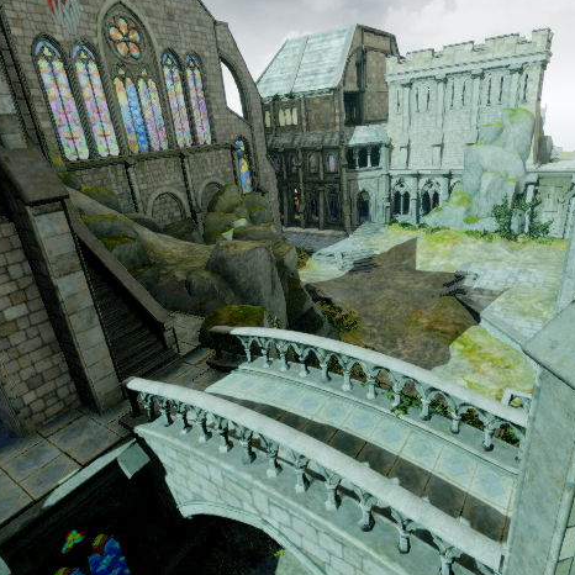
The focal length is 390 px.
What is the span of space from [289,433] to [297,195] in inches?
1643

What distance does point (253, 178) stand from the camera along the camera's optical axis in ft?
128

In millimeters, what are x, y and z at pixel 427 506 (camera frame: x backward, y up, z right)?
(-5914, -3343, 2149)

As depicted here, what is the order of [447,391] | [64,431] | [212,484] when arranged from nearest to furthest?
1. [447,391]
2. [212,484]
3. [64,431]

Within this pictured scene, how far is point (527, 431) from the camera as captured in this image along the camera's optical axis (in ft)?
12.4

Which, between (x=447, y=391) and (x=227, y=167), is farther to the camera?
(x=227, y=167)

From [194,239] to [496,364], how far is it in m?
21.5

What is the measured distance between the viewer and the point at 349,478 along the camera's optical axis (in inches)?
248

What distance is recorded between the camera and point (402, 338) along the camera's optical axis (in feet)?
82.3

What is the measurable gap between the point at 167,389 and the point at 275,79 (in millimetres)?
44817

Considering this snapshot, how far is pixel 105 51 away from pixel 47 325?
2314 centimetres

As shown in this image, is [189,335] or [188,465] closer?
[188,465]

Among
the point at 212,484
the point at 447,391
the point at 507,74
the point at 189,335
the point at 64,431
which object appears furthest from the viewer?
the point at 507,74

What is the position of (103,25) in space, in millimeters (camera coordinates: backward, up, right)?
(-25970, 16798, -11743)

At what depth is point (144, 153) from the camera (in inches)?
1137

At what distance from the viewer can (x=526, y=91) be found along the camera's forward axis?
33.3 meters

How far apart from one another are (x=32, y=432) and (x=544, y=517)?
12071mm

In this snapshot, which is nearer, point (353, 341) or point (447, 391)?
point (447, 391)

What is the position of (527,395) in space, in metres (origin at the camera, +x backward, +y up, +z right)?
(-15.57, -4.38, 9.77)

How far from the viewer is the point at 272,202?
4173 centimetres

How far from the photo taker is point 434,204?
46421mm

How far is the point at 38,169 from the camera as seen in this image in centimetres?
943

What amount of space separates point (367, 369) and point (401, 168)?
36.6 m
